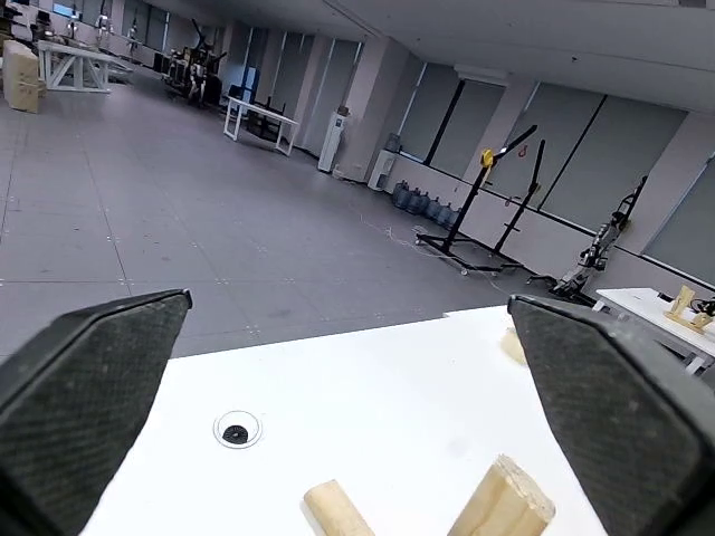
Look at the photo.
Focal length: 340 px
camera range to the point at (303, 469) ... 403 millimeters.
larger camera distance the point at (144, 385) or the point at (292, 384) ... The point at (292, 384).
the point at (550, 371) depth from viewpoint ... 77 millimeters.
